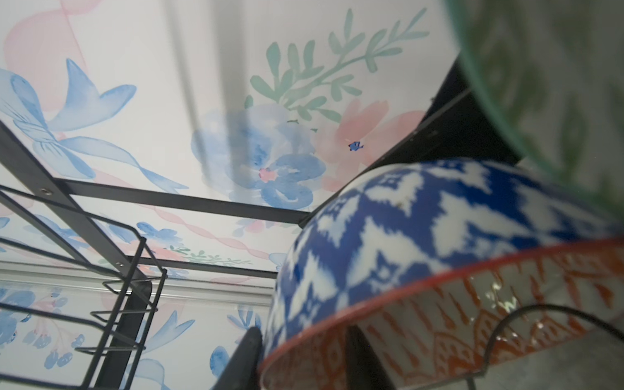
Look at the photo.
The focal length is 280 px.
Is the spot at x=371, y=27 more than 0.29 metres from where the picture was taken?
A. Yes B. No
B
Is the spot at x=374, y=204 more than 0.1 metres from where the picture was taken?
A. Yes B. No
B
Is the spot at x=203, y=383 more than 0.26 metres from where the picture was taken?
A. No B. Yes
B
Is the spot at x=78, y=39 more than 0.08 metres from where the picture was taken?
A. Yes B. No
A
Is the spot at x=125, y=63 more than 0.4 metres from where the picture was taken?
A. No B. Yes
A
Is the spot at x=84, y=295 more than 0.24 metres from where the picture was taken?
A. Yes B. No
A
